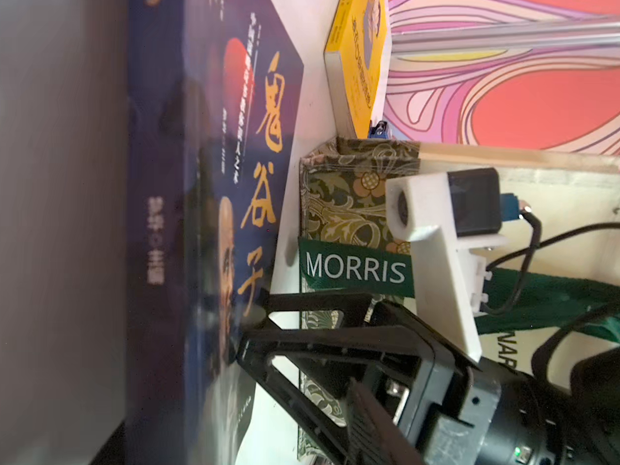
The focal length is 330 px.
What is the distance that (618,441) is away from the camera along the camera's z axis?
17.3cm

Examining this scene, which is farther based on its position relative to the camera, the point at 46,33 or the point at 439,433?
the point at 439,433

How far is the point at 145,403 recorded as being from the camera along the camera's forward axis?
0.061 meters

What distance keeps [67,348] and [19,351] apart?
0.045ft

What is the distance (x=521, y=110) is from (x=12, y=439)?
862 mm

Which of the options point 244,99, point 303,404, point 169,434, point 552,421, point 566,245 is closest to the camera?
point 169,434

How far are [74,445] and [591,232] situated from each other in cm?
31.6

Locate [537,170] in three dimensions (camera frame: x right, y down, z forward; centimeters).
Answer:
(15.0, -4.0, 25.3)

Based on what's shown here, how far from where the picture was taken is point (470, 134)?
29.56 inches

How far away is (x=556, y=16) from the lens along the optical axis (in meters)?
0.687

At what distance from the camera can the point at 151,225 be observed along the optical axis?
0.062 meters

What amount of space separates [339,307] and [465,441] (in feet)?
0.294

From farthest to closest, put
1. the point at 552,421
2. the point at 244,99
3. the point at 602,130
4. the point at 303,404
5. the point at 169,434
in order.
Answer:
1. the point at 602,130
2. the point at 552,421
3. the point at 303,404
4. the point at 244,99
5. the point at 169,434

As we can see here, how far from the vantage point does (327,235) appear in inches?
11.39

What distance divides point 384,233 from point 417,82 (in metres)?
0.623

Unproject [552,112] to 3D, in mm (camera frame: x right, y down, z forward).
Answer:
(456, -219, 716)

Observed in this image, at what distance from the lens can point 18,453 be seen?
8.0 cm

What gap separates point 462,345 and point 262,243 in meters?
0.111

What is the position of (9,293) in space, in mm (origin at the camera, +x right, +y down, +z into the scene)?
(-74, 14, 71)

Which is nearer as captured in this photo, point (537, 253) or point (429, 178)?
point (429, 178)

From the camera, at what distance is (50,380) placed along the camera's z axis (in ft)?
0.279

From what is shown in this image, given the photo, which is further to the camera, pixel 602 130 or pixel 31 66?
pixel 602 130

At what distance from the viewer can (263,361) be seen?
0.166 metres
